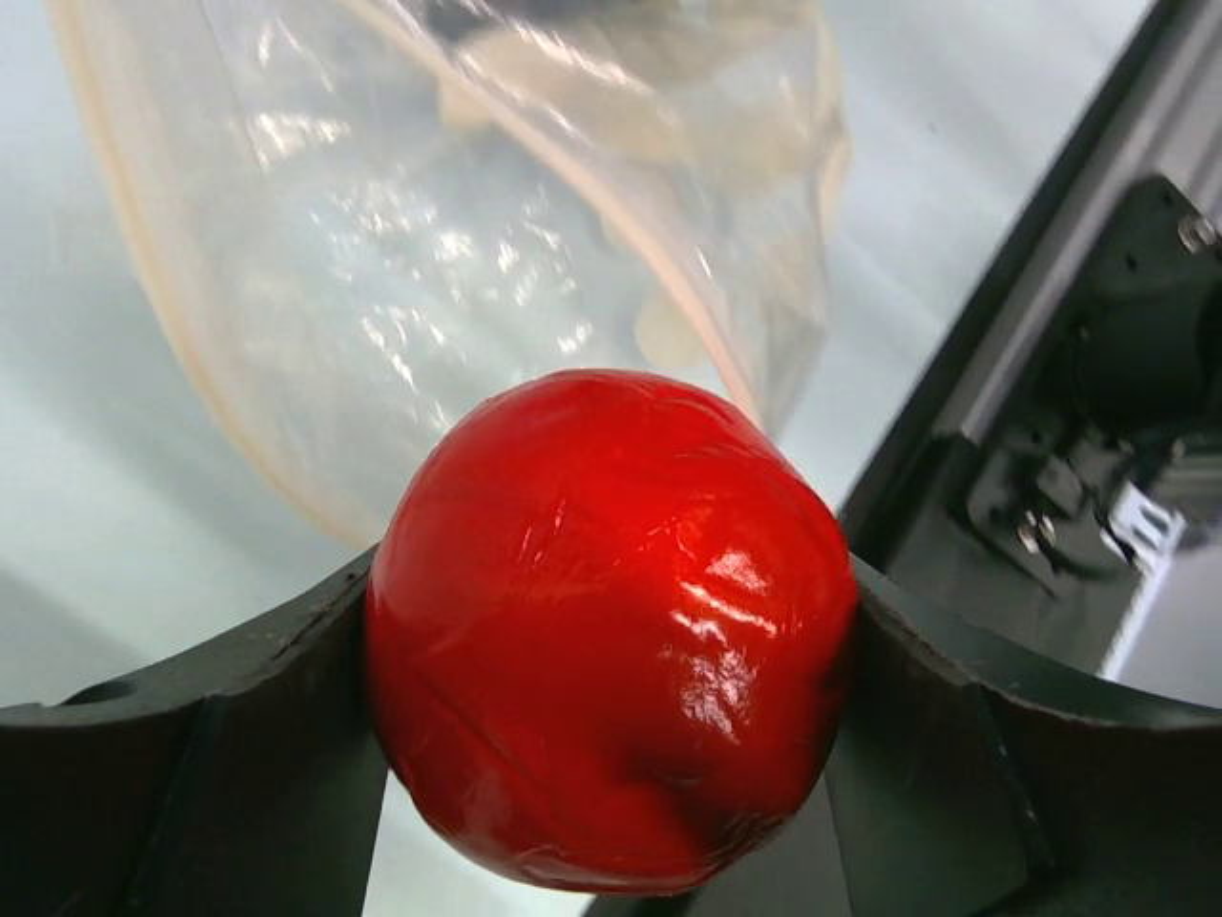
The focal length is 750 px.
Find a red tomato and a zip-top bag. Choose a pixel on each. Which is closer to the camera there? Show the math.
Red tomato: at (611, 633), depth ≈ 9.0 cm
Zip-top bag: at (478, 232), depth ≈ 26.4 cm
Depths: 9.0 < 26.4
Closer to the camera: red tomato
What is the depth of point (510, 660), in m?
0.092
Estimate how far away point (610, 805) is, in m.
0.092
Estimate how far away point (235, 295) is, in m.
0.240
